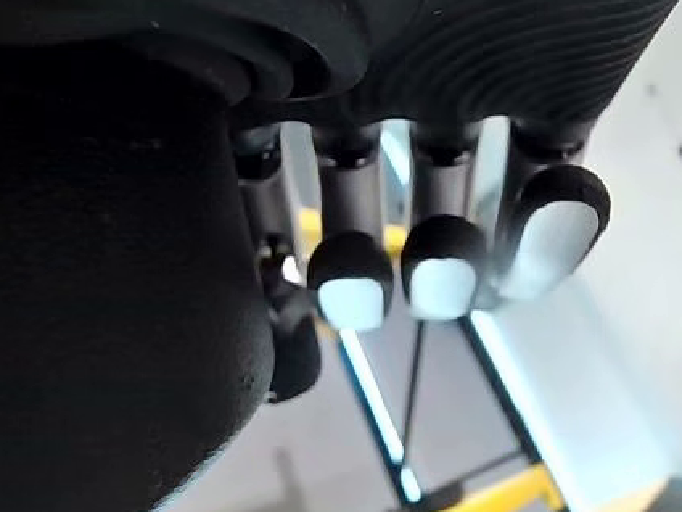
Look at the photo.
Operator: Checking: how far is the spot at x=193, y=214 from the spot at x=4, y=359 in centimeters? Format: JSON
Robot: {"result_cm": 2.6}
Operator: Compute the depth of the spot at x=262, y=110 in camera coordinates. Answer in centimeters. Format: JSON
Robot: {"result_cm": 9.7}
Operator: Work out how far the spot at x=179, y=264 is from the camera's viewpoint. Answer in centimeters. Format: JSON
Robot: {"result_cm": 6.3}
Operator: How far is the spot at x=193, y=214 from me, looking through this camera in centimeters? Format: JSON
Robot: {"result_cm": 6.5}
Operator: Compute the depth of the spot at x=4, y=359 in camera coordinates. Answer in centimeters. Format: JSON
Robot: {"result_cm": 5.0}
